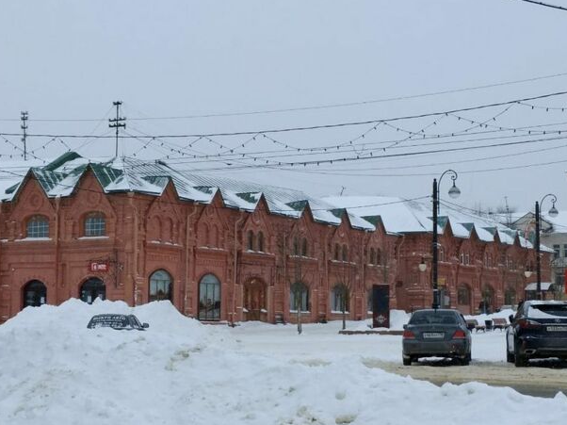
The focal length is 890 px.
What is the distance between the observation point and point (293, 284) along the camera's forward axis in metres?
62.2

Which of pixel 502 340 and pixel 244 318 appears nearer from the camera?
pixel 502 340

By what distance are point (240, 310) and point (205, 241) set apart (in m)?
5.18

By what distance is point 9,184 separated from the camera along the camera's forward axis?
183 feet

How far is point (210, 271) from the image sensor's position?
55.0 metres

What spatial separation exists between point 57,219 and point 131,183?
206 inches

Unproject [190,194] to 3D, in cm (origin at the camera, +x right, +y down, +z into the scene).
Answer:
(-566, -109, 5430)

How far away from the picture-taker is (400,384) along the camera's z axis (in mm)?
10165

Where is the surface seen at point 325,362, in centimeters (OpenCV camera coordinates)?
(112, 401, 2368)

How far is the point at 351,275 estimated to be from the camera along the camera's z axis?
226ft

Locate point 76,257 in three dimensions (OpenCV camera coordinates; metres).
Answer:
(-11.89, 2.60, 51.10)

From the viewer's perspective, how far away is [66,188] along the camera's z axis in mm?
52175

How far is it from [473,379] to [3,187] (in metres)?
42.3

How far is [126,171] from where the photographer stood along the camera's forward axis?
5211 cm

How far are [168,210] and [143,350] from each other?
40.6 m

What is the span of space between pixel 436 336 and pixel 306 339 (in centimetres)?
1842

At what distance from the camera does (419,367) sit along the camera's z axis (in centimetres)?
2313

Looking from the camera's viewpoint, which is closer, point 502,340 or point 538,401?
point 538,401

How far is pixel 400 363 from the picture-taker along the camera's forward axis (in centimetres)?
2533

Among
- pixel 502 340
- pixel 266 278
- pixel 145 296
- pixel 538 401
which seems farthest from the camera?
pixel 266 278

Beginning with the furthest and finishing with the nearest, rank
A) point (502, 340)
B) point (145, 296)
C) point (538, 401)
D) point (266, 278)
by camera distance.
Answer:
point (266, 278) → point (145, 296) → point (502, 340) → point (538, 401)

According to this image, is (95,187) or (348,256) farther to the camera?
(348,256)

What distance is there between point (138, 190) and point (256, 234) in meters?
11.6
